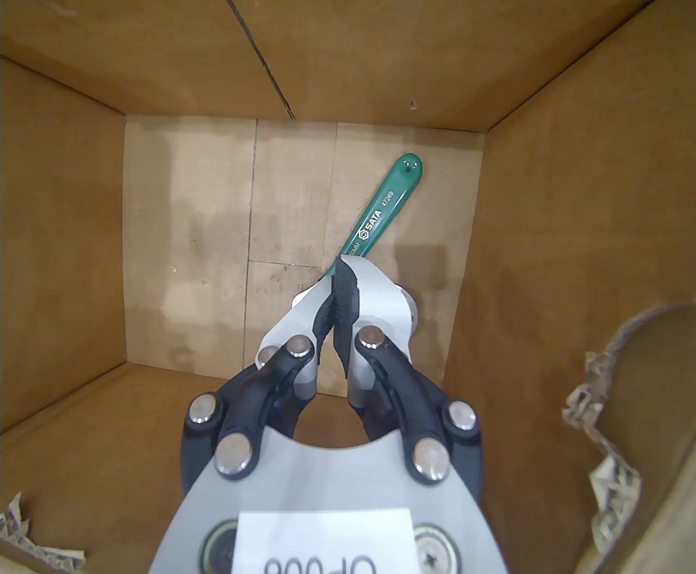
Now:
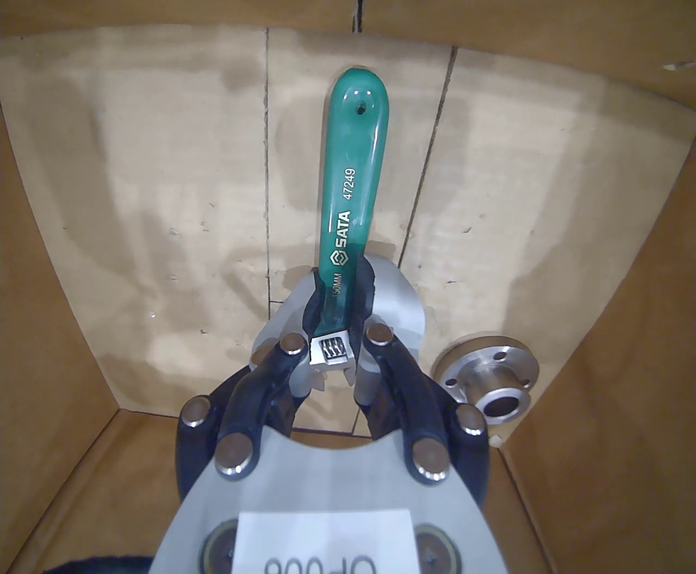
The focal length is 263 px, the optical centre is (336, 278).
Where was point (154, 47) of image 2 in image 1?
[207, 124]
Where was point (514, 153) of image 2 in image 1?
[376, 167]
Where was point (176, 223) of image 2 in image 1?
[201, 207]
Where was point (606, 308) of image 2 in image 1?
[465, 260]
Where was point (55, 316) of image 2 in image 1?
[112, 266]
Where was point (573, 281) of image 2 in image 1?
[435, 241]
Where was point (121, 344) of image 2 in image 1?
[146, 294]
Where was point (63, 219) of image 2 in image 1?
[138, 205]
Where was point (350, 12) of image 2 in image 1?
[286, 109]
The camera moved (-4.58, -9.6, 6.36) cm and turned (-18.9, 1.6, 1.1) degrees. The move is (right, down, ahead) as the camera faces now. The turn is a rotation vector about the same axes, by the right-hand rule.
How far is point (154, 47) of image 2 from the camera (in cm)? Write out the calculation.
In image 1: (207, 124)
Lens distortion: too large to triangulate
Estimated depth ~ 8.3 cm
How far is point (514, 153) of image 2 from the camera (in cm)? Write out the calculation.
In image 1: (376, 167)
Lens distortion: too large to triangulate
Estimated depth ~ 9.5 cm
